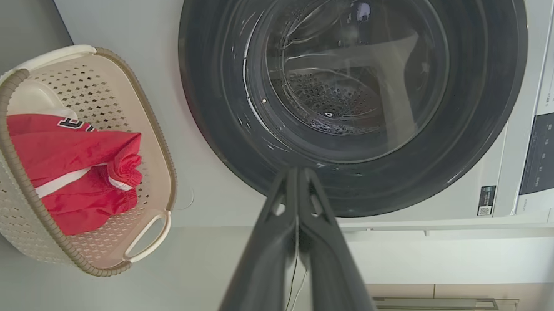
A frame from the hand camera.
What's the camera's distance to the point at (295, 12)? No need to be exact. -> 44 cm.
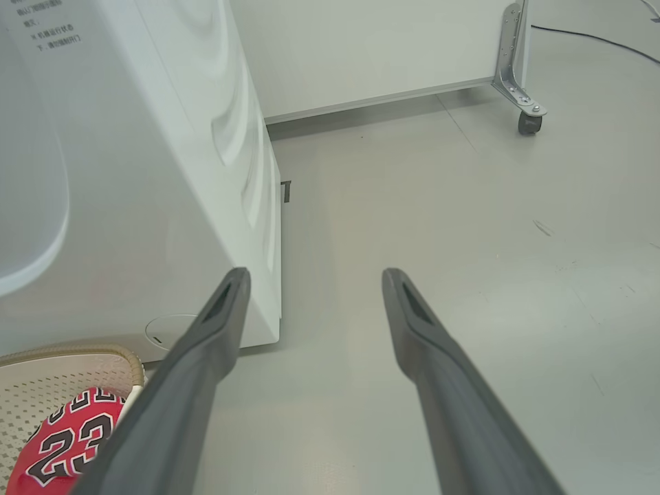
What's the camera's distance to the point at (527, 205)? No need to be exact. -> 66 cm.
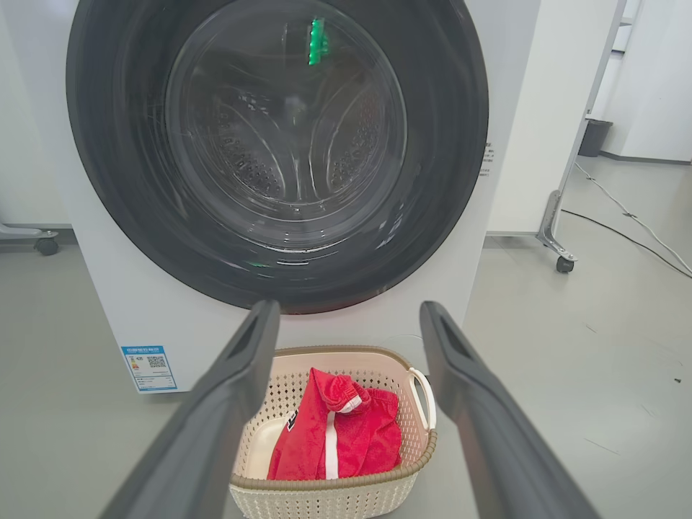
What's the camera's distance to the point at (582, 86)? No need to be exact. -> 101 cm.
